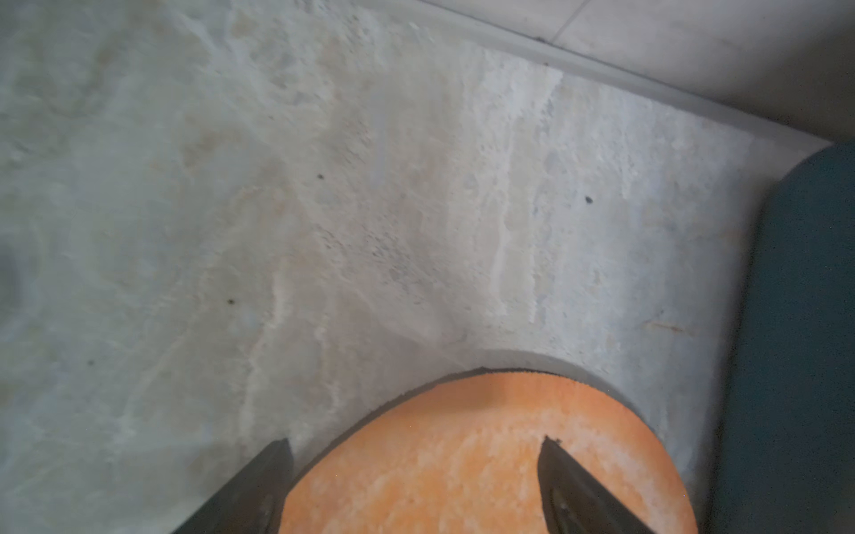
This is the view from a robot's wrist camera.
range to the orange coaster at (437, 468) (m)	0.105
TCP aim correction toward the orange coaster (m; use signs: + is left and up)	-0.006, -0.016
